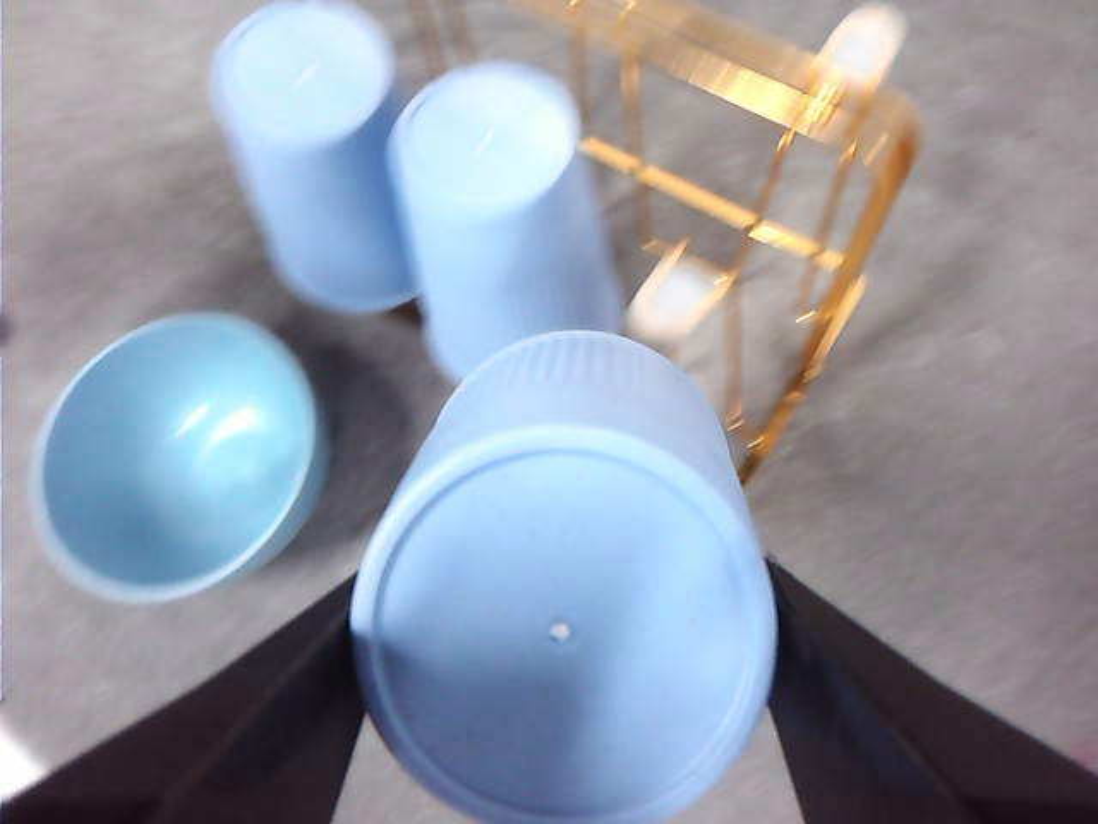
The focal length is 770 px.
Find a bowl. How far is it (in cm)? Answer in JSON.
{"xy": [180, 464], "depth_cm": 36.0}
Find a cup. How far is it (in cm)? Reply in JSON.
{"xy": [306, 102], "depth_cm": 25.0}
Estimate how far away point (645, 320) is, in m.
0.212
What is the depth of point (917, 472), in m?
0.325
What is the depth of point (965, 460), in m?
0.324
